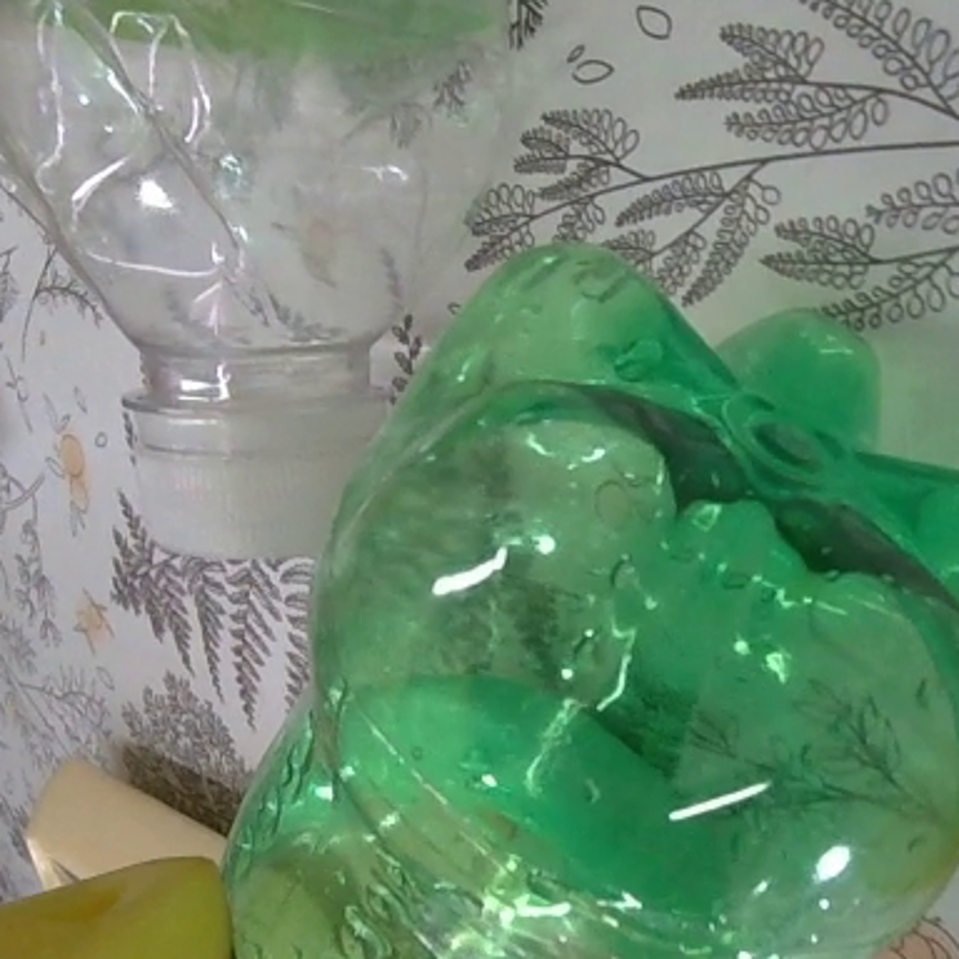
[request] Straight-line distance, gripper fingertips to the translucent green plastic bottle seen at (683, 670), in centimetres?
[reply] Approximately 3.6cm
